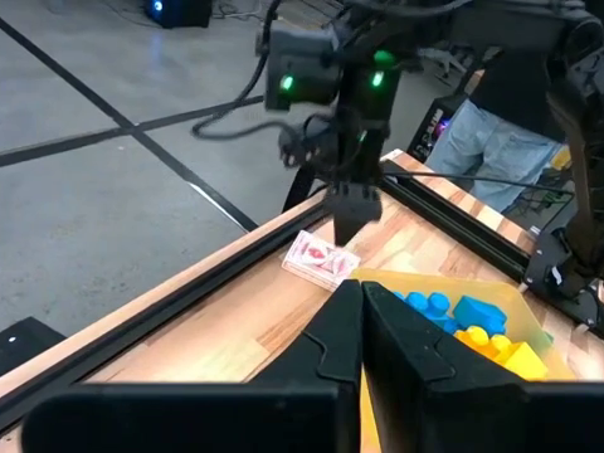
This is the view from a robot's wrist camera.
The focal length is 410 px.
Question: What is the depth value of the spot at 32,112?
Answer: 201.1 centimetres

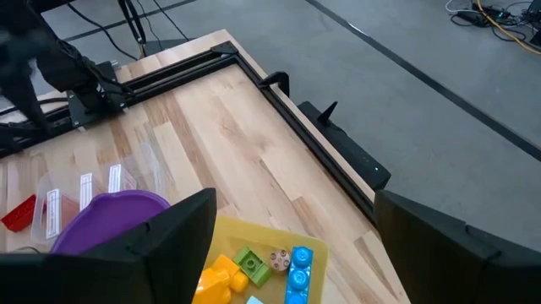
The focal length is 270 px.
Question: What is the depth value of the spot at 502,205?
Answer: 135.7 centimetres

